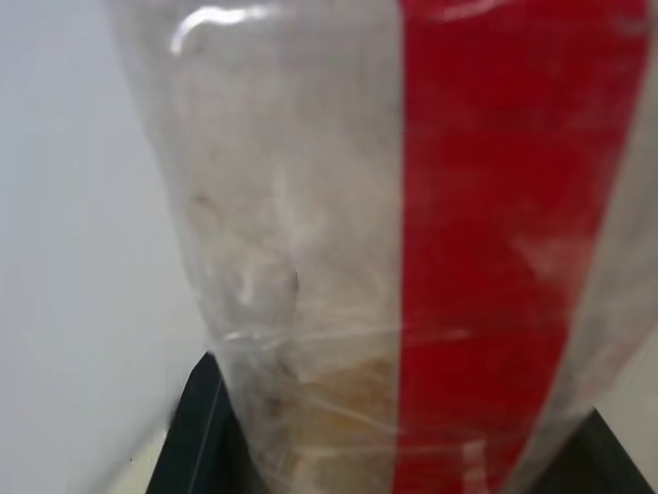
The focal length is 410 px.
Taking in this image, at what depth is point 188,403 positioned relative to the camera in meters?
0.066

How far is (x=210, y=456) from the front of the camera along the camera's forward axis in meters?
0.062

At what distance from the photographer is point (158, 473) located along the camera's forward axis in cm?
6.2
